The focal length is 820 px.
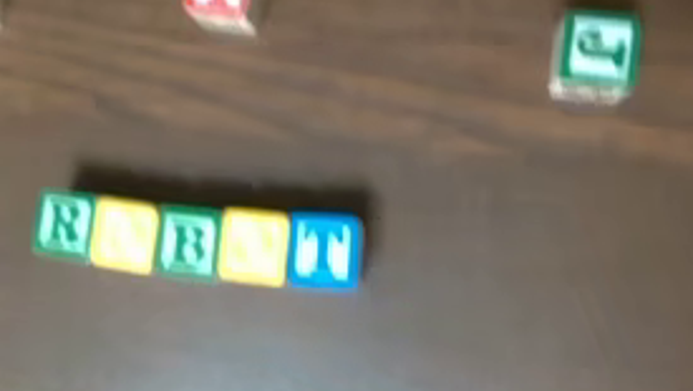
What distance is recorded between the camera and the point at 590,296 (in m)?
0.377

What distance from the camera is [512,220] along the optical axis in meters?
0.382

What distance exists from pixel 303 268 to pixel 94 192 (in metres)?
0.122

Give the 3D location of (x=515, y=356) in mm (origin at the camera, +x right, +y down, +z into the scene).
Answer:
(74, 72, 379)

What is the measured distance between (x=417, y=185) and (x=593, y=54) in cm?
9.5

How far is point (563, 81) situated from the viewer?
0.356 metres

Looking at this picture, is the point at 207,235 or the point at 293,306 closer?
the point at 207,235

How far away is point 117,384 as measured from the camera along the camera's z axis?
0.396 meters

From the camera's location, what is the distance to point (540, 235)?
1.249ft

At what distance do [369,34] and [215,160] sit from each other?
0.314ft

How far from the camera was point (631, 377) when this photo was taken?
0.374 m

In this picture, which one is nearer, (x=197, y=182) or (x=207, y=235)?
(x=207, y=235)

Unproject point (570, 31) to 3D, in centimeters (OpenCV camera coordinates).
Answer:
(9.2, -6.9, 35.4)

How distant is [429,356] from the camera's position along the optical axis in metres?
0.382

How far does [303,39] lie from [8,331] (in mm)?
211

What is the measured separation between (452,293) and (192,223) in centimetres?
12.2

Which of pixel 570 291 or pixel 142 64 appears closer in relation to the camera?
pixel 570 291

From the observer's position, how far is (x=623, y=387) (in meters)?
0.374

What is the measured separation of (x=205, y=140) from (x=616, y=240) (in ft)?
0.637

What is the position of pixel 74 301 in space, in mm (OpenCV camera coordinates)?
(-138, 54, 401)

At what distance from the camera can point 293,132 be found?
0.395 meters
